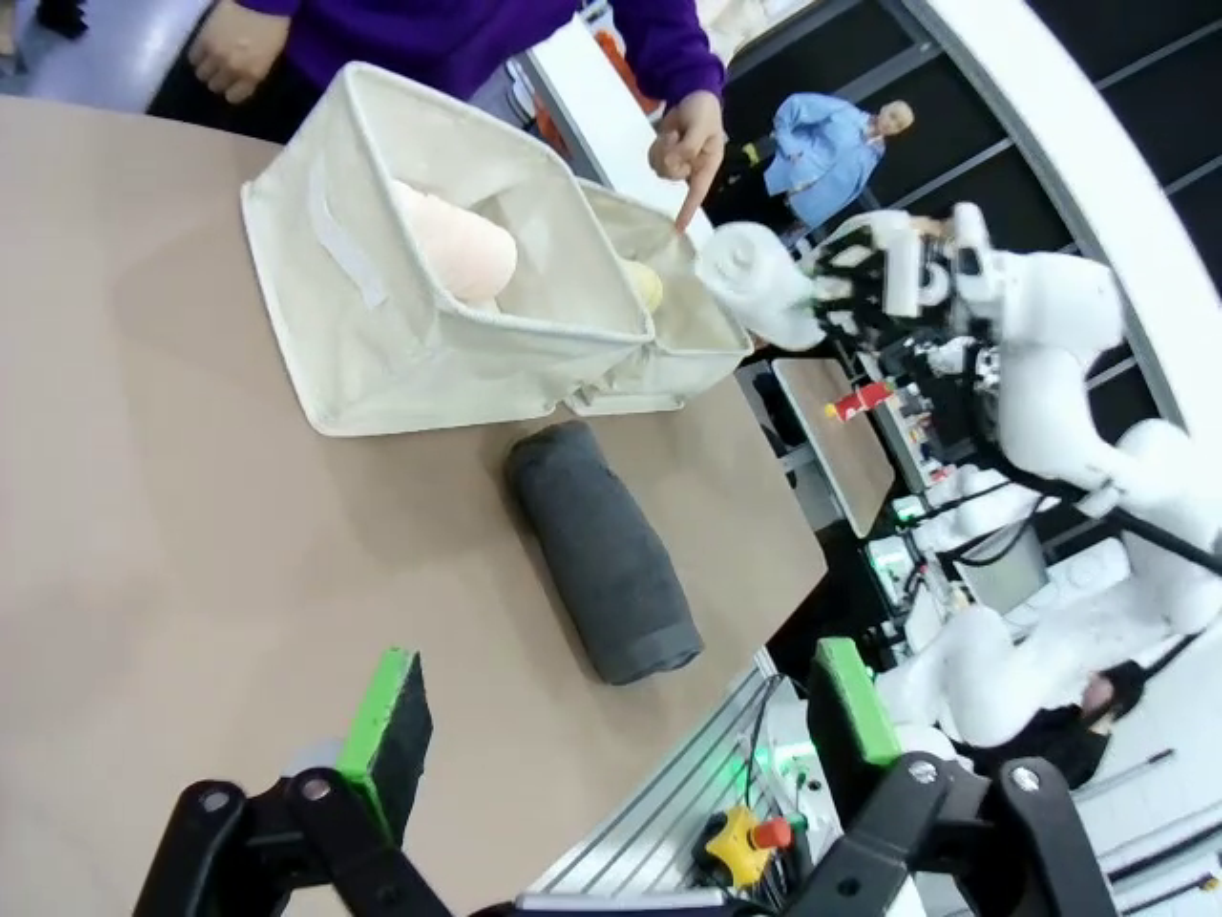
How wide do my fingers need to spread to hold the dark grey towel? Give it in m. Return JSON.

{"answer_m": 0.085}

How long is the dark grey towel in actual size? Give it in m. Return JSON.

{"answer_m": 0.200}

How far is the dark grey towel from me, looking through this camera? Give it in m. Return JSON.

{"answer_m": 0.506}

